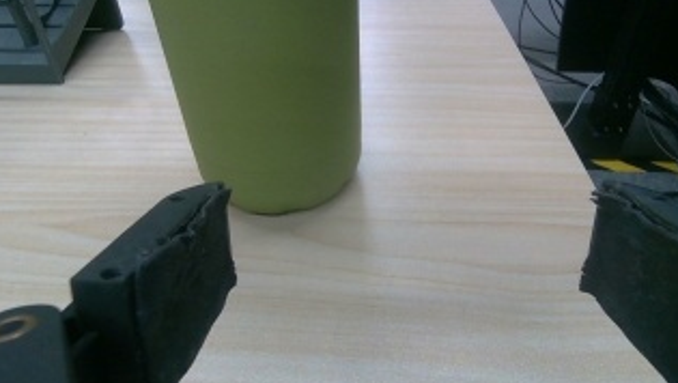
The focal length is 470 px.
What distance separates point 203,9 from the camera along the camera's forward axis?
139mm

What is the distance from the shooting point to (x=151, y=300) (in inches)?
2.69

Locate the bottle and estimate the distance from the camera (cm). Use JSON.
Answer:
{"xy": [257, 54], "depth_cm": 14.7}

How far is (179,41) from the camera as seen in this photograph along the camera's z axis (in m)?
0.150

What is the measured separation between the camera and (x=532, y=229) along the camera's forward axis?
0.182m

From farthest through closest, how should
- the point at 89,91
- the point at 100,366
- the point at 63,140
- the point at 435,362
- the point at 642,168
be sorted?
the point at 642,168 > the point at 89,91 > the point at 63,140 > the point at 435,362 > the point at 100,366

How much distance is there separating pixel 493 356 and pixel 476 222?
0.193ft

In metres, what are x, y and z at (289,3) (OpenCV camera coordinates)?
(-0.015, -0.057, 0.139)

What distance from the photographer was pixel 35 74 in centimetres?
28.7

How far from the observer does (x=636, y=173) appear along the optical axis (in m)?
1.208

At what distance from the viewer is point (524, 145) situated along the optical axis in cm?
22.6

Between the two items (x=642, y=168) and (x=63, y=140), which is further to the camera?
(x=642, y=168)

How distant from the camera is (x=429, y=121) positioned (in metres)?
0.246

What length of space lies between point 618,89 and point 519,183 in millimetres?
1270

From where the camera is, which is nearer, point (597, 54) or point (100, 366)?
point (100, 366)

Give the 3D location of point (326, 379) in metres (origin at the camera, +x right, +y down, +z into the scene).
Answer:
(-0.004, 0.055, 0.139)

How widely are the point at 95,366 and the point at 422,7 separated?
37.4 cm

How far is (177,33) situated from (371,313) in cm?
10.9
